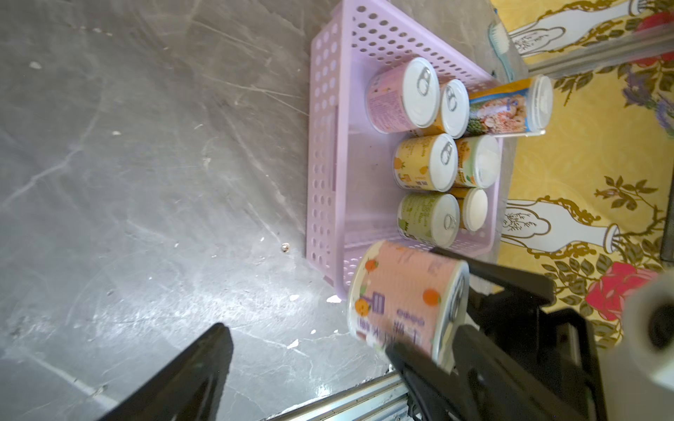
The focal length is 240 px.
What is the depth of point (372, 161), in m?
0.332
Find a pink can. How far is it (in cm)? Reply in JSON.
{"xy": [404, 299], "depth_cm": 14.4}
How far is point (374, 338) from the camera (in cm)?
15.1
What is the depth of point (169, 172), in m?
0.194
